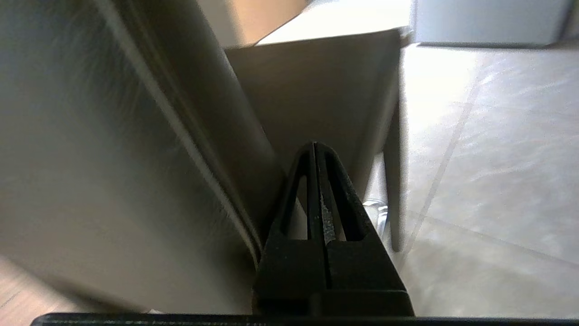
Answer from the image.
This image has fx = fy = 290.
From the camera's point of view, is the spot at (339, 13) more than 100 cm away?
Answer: Yes.
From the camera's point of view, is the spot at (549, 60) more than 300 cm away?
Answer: No.
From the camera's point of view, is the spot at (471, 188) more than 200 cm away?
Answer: No.
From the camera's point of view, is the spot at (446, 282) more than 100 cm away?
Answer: No.
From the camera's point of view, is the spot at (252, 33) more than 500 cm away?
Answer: No.
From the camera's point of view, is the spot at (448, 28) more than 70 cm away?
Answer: Yes.
